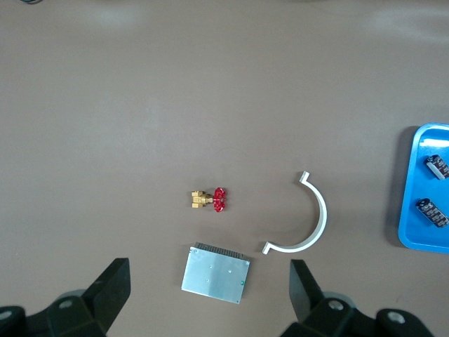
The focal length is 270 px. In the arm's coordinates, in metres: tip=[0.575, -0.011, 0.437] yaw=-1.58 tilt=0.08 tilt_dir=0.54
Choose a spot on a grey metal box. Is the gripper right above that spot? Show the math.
Grey metal box: pixel (215, 274)
Spot straight below the gripper: (231, 195)
Error right in the image ≈ -0.036 m
Error up in the image ≈ -0.162 m
Image right, in the arm's axes = (cos(yaw), sin(yaw)) = (cos(-1.58), sin(-1.58)) = (-0.009, -1.000)
Image up, in the arm's axes = (-sin(yaw), cos(yaw)) = (1.000, -0.009)
Move = error right × image right + error up × image up = -0.036 × (-0.009, -1.000) + (-0.162) × (1.000, -0.009) = (-0.162, 0.037) m
Target = tip + move = (0.575, -0.011) + (-0.162, 0.037) = (0.413, 0.026) m
Length of the move = √((-0.162)² + 0.037²) = 0.166 m
Lined up (within 0.02 m)? 0.166 ≥ 0.02, so no
